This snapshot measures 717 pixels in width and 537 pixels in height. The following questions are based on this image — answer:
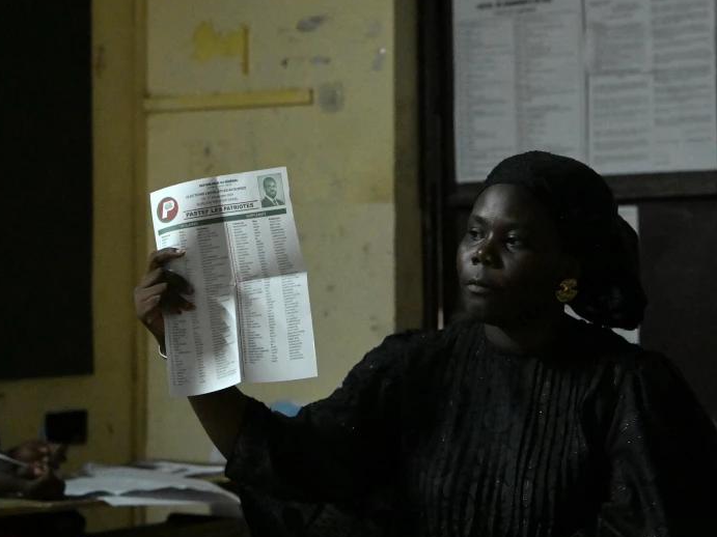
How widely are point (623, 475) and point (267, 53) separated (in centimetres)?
269

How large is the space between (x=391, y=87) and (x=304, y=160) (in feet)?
1.26

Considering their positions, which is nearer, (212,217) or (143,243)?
(212,217)

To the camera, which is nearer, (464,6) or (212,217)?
(212,217)

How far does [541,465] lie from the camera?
2.00 m

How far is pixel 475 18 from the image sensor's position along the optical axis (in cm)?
423

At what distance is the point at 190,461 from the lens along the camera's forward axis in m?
4.40

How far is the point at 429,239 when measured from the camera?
4307mm

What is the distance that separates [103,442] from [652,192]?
76.7 inches

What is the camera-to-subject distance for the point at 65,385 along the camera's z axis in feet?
14.0

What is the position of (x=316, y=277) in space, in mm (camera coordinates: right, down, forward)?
(-133, 28, 4295)

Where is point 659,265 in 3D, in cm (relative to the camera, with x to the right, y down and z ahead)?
(91, -1, 402)

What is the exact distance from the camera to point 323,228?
14.0 ft

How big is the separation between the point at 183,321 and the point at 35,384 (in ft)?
7.35

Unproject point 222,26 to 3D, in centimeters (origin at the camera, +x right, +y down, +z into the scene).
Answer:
(-45, -80, 442)

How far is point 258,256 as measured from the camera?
2.03m

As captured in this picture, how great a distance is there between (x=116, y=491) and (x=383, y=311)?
1170 mm

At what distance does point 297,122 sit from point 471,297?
7.69 ft

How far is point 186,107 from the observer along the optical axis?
4474 millimetres

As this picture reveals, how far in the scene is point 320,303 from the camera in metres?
4.28

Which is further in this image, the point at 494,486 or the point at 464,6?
the point at 464,6
